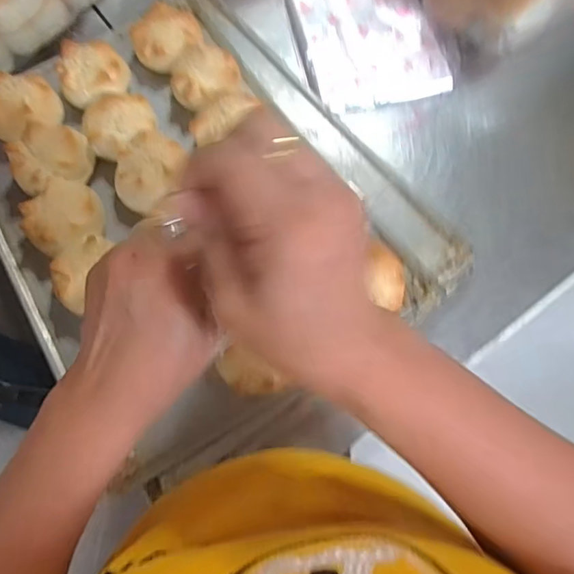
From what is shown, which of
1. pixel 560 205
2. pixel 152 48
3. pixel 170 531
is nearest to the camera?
pixel 170 531

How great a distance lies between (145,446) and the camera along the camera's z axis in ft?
1.56

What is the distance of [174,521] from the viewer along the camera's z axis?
29.4 centimetres

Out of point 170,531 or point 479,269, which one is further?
point 479,269

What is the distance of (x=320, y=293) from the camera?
0.20 metres

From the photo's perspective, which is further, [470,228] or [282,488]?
[470,228]

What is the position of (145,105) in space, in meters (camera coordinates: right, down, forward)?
(-0.148, -0.190, 0.518)

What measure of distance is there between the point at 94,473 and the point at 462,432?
6.87 inches

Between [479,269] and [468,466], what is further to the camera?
[479,269]

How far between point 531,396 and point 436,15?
979 mm

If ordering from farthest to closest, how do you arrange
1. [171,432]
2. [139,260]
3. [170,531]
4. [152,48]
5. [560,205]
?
1. [560,205]
2. [152,48]
3. [171,432]
4. [170,531]
5. [139,260]

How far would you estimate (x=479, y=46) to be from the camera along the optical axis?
63.8 cm

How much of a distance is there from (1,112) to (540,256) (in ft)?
1.90

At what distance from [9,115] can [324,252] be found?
0.46 meters

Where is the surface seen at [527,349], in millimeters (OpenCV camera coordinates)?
(543, 136, 1320)

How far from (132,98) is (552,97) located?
476mm

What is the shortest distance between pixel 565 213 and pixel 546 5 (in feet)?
0.72

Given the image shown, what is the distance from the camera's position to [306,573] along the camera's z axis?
229mm

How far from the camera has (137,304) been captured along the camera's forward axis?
0.24 meters

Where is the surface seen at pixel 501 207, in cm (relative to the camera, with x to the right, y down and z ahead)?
(22.6, -8.8, 59.2)

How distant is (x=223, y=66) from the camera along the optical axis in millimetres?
529

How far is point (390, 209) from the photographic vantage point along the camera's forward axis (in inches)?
21.81

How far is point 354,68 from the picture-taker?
23.97 inches
